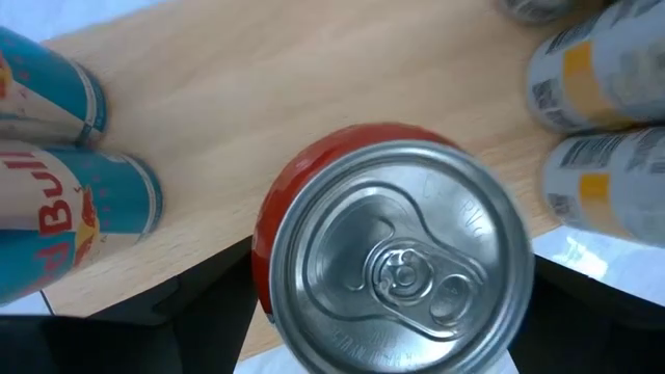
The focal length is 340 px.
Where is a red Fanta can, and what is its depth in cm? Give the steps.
Position in the image: (393, 244)
Edges: (253, 248), (530, 248)
Size in pixels = 530 - 253 = 277 px
Actual size: about 6.2 cm
Depth = focal length * actual size / size in pixels = 340 * 6.2 / 277 = 7.6 cm
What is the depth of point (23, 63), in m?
0.12
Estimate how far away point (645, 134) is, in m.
0.14
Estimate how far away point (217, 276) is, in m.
0.07
